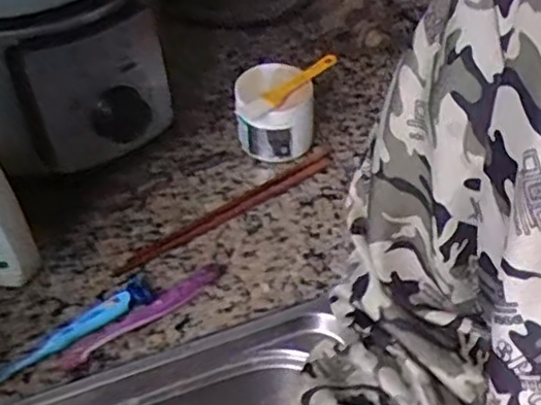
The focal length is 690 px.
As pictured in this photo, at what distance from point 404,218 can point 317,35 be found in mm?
575

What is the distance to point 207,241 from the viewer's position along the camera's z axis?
660 millimetres

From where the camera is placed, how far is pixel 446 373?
0.368m

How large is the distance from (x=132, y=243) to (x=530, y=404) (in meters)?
0.477

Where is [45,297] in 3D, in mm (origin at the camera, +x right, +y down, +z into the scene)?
(-188, 83, 619)

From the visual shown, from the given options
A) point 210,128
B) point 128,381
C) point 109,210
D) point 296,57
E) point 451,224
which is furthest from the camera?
point 296,57

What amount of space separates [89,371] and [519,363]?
399mm

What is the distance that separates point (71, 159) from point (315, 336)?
26.7 centimetres

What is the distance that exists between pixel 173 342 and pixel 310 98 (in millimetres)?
286

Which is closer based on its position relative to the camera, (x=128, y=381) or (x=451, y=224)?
(x=451, y=224)

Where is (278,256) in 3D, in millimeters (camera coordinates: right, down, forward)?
(9, 50, 646)

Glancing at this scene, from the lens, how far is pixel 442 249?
0.317m

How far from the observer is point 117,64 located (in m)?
0.628

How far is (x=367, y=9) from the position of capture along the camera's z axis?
0.916m

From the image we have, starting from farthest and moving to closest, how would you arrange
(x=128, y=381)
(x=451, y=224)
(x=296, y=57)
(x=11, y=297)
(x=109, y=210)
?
(x=296, y=57) > (x=109, y=210) > (x=11, y=297) > (x=128, y=381) > (x=451, y=224)

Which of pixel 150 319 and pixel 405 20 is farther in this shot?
pixel 405 20

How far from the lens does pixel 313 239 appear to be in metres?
0.661

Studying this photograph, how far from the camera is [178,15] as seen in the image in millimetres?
882

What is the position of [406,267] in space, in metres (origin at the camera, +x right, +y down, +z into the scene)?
(0.075, 0.036, 0.372)

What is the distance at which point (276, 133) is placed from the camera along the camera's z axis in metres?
0.705

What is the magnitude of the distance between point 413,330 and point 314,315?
0.218m

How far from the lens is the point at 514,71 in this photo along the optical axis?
23.3cm
